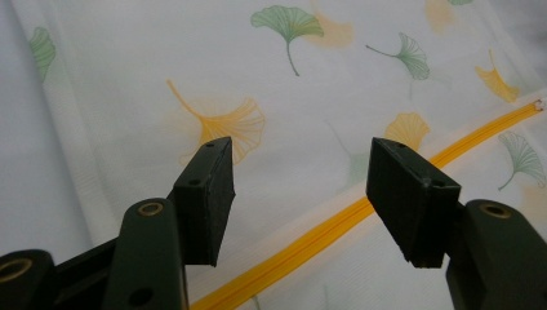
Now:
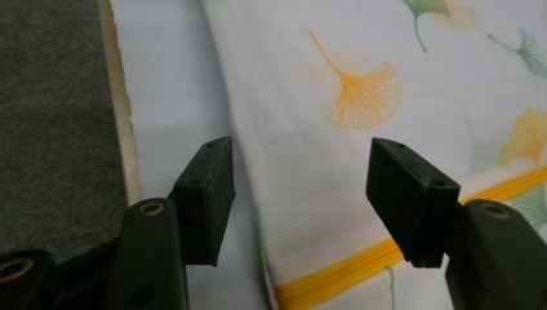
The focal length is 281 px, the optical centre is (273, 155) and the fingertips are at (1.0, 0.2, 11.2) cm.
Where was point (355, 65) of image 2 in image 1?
[216, 106]
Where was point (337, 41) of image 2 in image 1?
[200, 85]
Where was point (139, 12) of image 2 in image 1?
out of view
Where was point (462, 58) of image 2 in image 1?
[339, 74]
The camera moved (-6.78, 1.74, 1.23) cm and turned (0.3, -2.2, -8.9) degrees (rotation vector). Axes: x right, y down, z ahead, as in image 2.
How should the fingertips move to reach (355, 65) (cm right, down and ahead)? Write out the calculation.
In image 1: (216, 106)
Lens distortion: small
With the camera's turn undone = (216, 106) rotated by (-0.3, 2.2, 8.9) degrees = (235, 100)
Disparity in x = 235 - 355 = -120 px
Pixels from centre = 235 - 273 = -38 px
Depth = (focal length * move right - pixels from centre * move ahead) / disparity = (281 * (-6.78) - (-38) * 1.23) / (-120) = (-1905.18 - (-46.74)) / (-120) = -1858.44 / (-120) = 15.5 cm
Right of the camera = (x - centre x) * depth / focal length = (355 - 273) * 15.5 / 281 = 4.5 cm
Down from the camera = (y - centre y) * depth / focal length = (65 - 155) * 15.5 / 281 = -5.0 cm
From the fingertips = (right, down, depth) - fingertips = (4.5, -5.0, 15.5) - (1.0, 0.2, 11.2) = (3.5, -5.2, 4.3) cm
If I closed now, would that point be between the fingertips? no
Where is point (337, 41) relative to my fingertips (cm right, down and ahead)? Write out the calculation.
In image 1: (200, 85)
Lens distortion: small
With the camera's turn undone = (200, 85) rotated by (-0.3, 2.2, 8.9) degrees = (223, 78)
Disparity in x = 223 - 337 = -114 px
Pixels from centre = 223 - 273 = -50 px
Depth = (focal length * move right - pixels from centre * move ahead) / disparity = (281 * (-6.78) - (-50) * 1.23) / (-114) = (-1905.18 - (-61.5)) / (-114) = -1843.68 / (-114) = 16.2 cm
Right of the camera = (x - centre x) * depth / focal length = (337 - 273) * 16.2 / 281 = 3.7 cm
Down from the camera = (y - centre y) * depth / focal length = (41 - 155) * 16.2 / 281 = -6.6 cm
From the fingertips = (right, down, depth) - fingertips = (3.7, -6.6, 16.2) - (1.0, 0.2, 11.2) = (2.7, -6.8, 5.0) cm
If I closed now, would that point be between the fingertips? no
